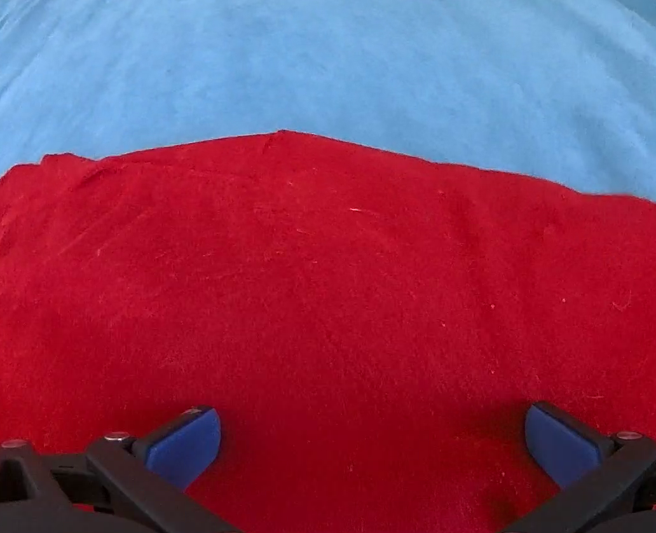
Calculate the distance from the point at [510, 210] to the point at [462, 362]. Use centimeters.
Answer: 6.5 centimetres.
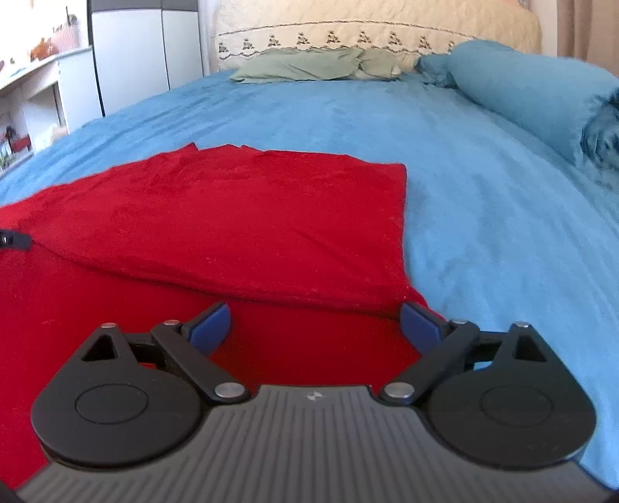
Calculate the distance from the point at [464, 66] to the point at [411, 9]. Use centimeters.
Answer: 63.6 centimetres.
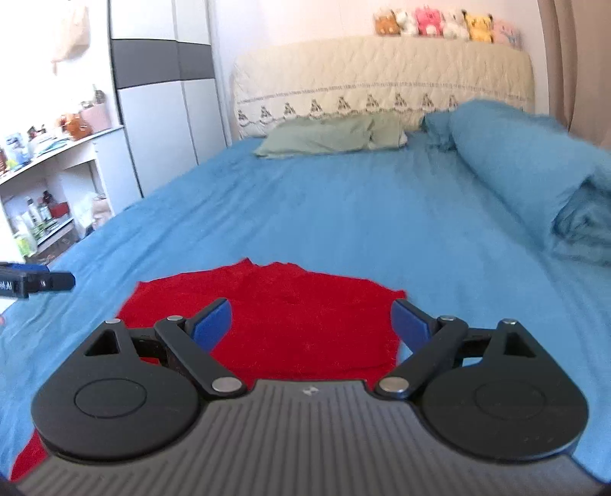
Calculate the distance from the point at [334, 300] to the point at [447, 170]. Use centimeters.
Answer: 60.2 centimetres.
